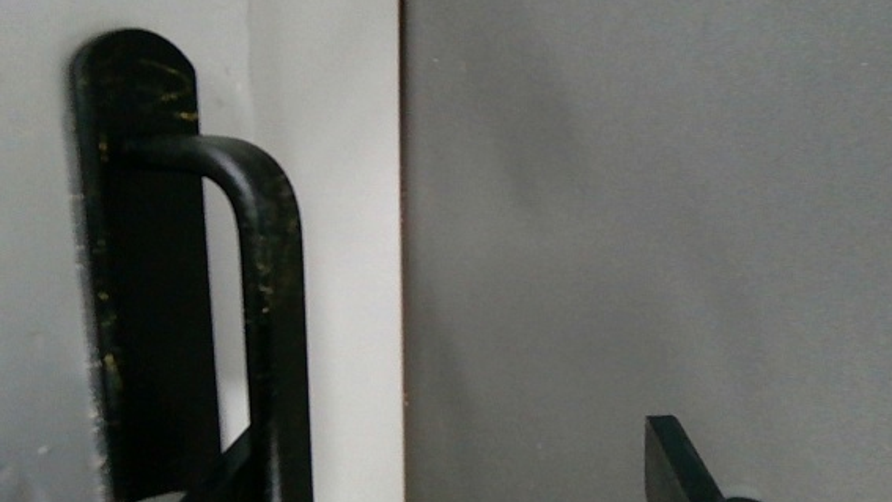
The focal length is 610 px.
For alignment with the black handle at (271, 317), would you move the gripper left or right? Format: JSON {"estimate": "left"}
